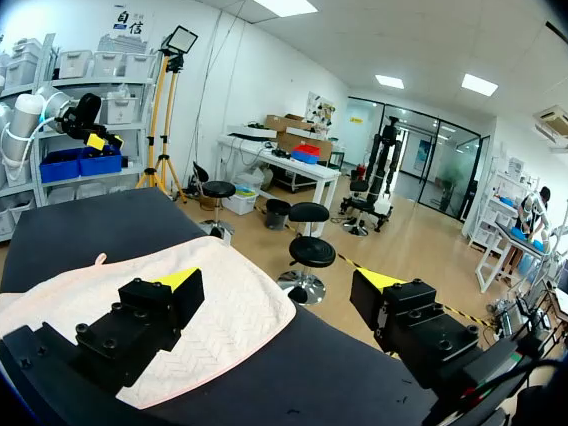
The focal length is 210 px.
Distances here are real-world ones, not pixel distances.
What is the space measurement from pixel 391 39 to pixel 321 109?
2354mm

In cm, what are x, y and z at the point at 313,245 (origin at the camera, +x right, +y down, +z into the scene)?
(19.5, 21.6, 137.9)

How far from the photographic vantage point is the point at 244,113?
269.2 centimetres

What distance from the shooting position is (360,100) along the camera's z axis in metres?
4.31

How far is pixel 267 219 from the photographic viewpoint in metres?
2.16

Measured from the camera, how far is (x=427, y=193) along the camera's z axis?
385.6cm

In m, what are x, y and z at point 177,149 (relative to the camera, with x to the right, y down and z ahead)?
(-1.265, -0.741, 2.191)

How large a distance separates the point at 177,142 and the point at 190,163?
0.33 meters

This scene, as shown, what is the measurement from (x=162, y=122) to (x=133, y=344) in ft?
8.01

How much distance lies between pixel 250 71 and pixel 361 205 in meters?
2.37

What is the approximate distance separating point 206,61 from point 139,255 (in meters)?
2.46

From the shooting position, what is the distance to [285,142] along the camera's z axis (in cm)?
293.7

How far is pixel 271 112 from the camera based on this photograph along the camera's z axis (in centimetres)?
304.2

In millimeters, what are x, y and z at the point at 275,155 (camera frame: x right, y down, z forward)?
(-85, -579, 2070)

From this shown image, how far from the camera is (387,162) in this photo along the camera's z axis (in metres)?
2.52

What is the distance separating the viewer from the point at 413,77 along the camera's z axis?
2.40m

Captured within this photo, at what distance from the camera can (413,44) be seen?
4.953 ft

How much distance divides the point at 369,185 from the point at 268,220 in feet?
5.06

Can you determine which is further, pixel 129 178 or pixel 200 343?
pixel 129 178

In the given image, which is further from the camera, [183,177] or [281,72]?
[281,72]

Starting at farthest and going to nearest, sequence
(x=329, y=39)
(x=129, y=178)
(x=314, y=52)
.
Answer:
(x=314, y=52)
(x=329, y=39)
(x=129, y=178)

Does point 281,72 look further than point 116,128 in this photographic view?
Yes

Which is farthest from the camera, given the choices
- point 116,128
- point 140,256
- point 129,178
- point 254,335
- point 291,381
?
point 129,178
